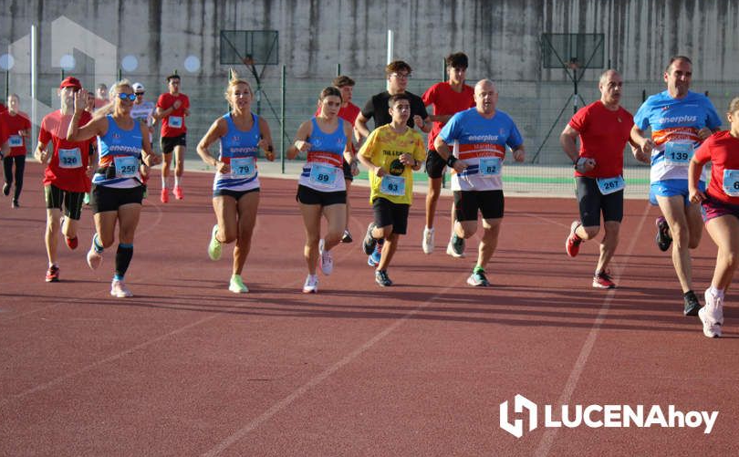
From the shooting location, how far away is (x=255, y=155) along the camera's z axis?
406 inches

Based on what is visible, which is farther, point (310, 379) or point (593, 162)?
point (593, 162)

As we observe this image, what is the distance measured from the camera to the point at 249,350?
7766mm

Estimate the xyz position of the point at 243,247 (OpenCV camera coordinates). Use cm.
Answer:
(-121, 18, 1035)

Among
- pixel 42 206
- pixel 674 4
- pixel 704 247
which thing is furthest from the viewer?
pixel 674 4

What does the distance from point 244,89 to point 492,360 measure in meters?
3.76

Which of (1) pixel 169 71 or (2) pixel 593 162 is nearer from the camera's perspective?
(2) pixel 593 162

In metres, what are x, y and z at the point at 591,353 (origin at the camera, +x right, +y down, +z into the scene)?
(1.58, 0.89, 7.74)

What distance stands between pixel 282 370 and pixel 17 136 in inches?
526

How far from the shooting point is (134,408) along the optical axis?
6.15 meters

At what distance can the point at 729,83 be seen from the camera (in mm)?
31235

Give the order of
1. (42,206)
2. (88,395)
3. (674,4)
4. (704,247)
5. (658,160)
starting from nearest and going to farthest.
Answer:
(88,395) < (658,160) < (704,247) < (42,206) < (674,4)

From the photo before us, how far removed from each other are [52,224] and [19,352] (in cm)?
350

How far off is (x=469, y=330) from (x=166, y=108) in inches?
490

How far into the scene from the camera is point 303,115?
116ft

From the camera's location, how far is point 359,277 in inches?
450

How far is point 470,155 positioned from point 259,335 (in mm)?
3448

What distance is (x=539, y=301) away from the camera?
10064 millimetres

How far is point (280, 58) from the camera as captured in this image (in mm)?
36135

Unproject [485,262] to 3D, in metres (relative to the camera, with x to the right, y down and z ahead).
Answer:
(1.17, 0.34, 10.95)

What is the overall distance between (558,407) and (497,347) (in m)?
1.75

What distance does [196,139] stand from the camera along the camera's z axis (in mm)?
36030

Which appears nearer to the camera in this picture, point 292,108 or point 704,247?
point 704,247
